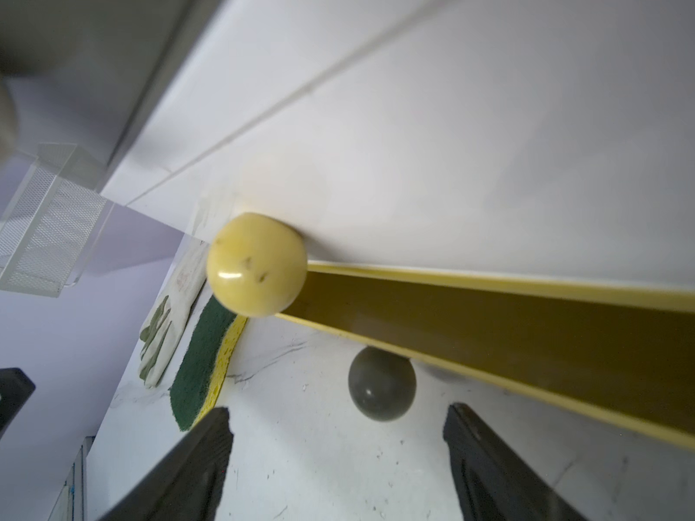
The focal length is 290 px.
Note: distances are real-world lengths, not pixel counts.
Between pixel (269,230) and pixel (604,476), what's the distance? A rough figure will do.
Roughly 13 cm.

I need to know: is pixel (35,291) nearer the camera than pixel (99,147) is? Reply YES or NO.
NO.

How much distance lies between pixel (35,291) and pixel (484,473), point to point? A rough figure will do.
Roughly 53 cm.

how far away is pixel (269,230) from the camera in this shot
A rough figure will do.
Roughly 8 cm.

